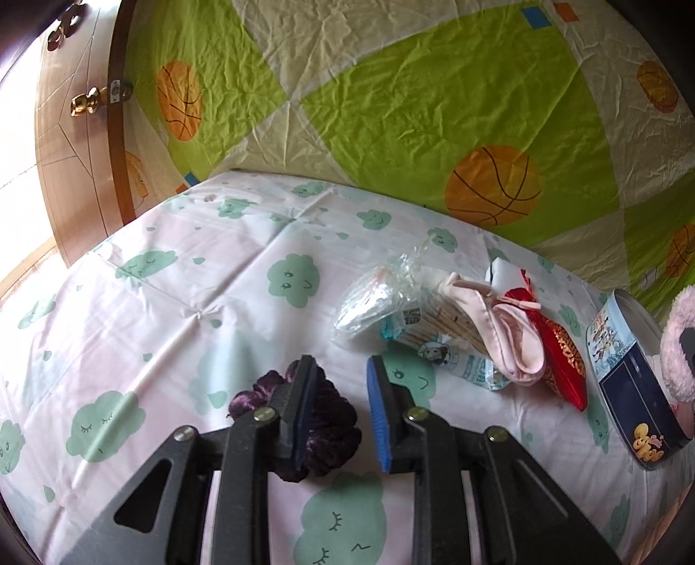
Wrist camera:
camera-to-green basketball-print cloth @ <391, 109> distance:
28 cm.
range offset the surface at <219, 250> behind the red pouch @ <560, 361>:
9 cm.
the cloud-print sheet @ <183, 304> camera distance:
18 cm.
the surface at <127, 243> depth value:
22 cm.
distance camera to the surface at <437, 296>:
16 cm.
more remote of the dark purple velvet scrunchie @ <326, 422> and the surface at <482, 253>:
The surface at <482, 253>.
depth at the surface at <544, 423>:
14 cm.
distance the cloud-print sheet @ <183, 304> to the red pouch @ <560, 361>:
30 cm.
